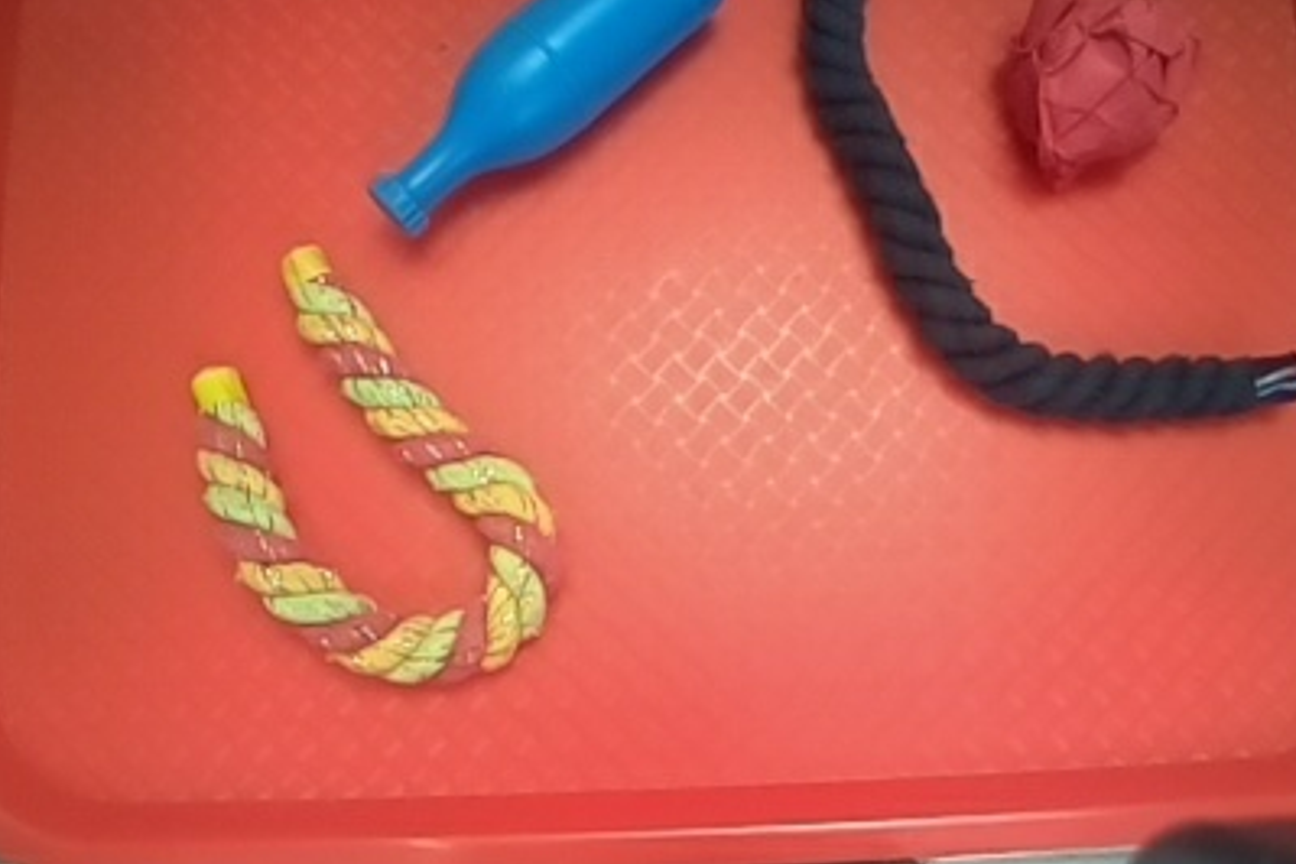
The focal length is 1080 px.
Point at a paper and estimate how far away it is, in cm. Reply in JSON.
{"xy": [1092, 76], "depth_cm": 28.4}
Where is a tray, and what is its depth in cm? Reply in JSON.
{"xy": [706, 735], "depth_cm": 28.5}
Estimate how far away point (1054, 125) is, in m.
0.287
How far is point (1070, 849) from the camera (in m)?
0.272
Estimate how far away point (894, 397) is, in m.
0.294
